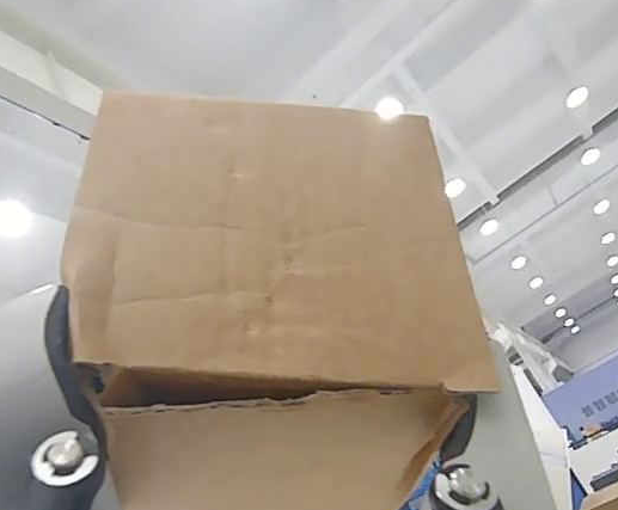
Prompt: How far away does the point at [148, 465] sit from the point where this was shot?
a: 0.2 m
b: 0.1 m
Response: b

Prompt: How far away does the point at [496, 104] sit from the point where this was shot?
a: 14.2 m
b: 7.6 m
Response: b

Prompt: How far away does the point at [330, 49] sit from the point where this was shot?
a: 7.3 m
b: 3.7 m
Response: a

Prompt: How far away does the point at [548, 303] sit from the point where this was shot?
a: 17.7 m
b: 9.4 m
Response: b

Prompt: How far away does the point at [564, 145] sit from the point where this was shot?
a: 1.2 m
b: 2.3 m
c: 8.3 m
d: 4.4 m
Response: c

